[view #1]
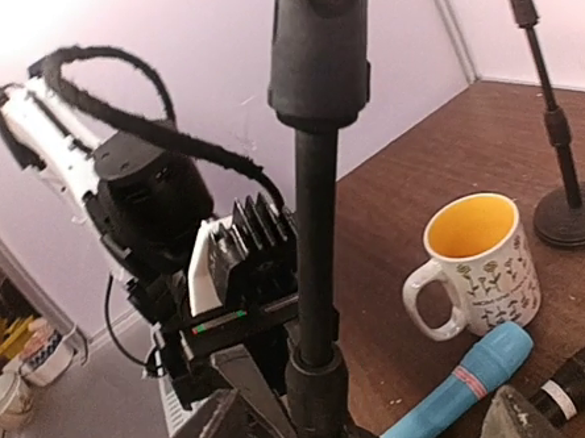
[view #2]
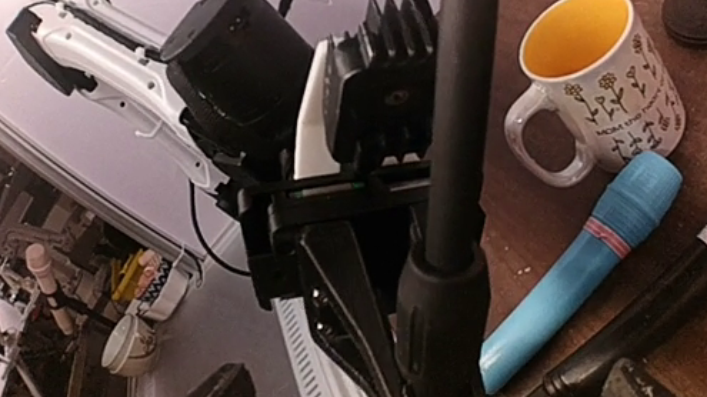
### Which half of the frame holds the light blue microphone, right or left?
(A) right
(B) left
(A)

